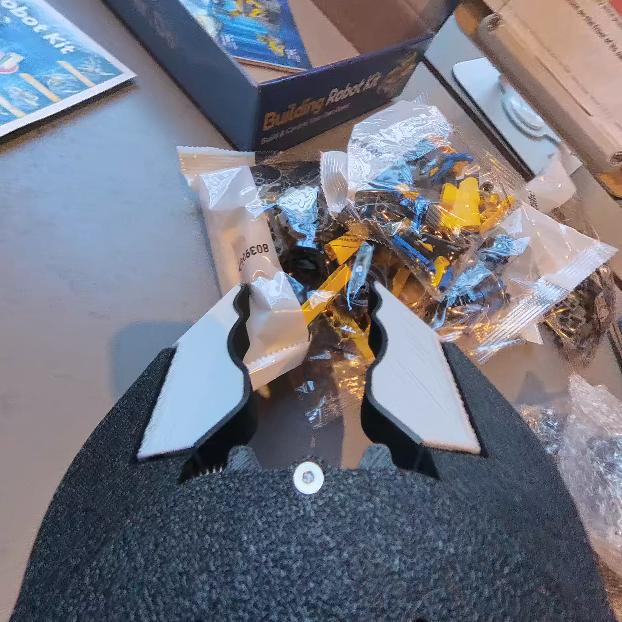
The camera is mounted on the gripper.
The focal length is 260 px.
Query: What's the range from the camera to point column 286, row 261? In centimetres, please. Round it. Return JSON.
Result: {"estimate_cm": 16}
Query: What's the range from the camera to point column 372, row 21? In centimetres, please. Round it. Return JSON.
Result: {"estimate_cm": 28}
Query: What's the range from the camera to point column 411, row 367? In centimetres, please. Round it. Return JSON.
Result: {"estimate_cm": 8}
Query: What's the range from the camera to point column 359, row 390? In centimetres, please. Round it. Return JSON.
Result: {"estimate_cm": 18}
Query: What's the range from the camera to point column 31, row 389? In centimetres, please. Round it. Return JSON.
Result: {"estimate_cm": 13}
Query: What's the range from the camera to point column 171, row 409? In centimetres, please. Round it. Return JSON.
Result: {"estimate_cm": 7}
